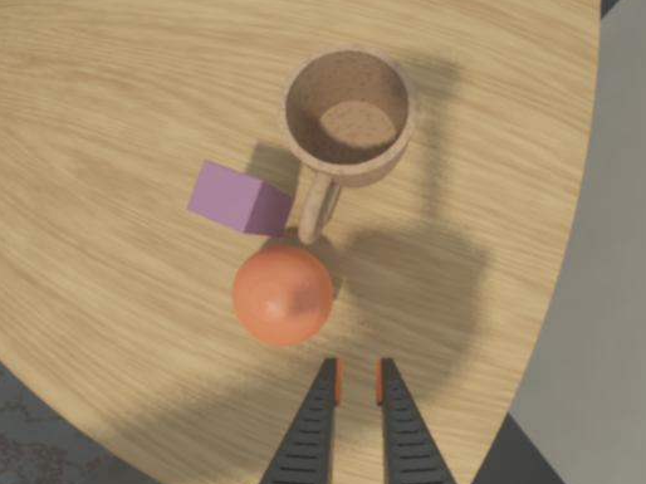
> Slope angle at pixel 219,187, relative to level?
0°
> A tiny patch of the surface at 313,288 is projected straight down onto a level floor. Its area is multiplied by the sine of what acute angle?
38°
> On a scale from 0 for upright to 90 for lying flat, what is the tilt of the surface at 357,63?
1°
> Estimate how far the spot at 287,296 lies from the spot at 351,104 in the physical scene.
0.152 m
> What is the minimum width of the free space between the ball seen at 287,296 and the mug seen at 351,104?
0.006 m
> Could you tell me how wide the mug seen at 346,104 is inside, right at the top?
0.070 m
